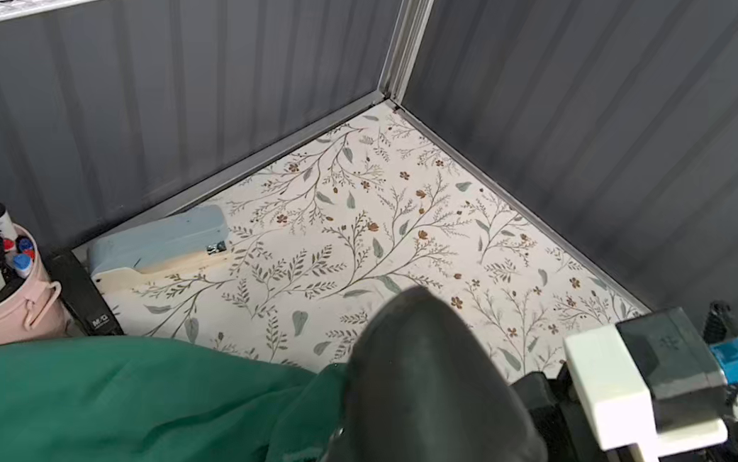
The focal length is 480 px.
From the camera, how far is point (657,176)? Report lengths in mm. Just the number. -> 665
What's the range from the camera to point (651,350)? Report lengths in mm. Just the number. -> 176
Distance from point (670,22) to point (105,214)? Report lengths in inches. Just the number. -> 28.5
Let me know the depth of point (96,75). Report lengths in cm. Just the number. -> 45.3
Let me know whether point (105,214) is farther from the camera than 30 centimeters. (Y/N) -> Y
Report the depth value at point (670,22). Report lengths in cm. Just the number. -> 56.5
